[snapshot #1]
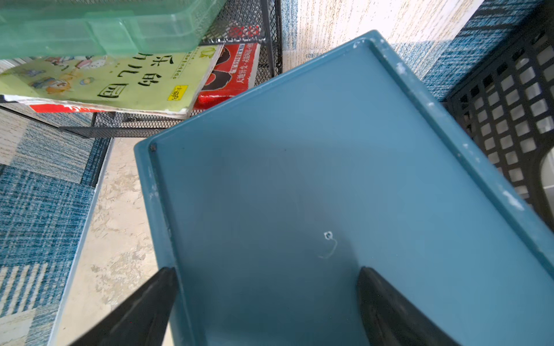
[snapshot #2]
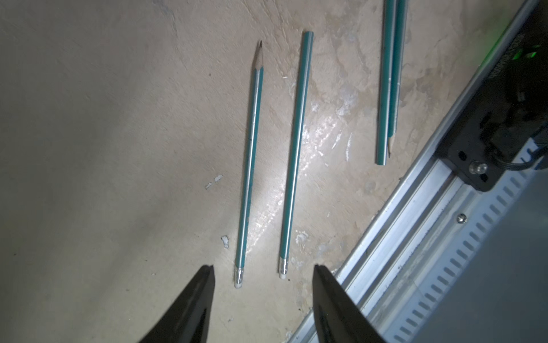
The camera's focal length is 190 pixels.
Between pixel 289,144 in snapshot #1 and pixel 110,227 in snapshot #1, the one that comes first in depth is pixel 289,144 in snapshot #1.
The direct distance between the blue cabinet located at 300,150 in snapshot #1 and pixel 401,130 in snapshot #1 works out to 58 mm.
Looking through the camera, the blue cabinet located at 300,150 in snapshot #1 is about 117 mm away.
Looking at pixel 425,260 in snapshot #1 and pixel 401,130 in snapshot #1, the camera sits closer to pixel 425,260 in snapshot #1.
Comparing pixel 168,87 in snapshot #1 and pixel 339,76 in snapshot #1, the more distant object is pixel 168,87 in snapshot #1.
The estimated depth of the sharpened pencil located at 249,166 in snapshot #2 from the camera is 149 mm.
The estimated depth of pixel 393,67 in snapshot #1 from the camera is 121 mm.
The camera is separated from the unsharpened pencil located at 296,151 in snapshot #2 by 152 mm.
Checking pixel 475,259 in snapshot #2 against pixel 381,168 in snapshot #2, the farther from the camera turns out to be pixel 475,259 in snapshot #2.
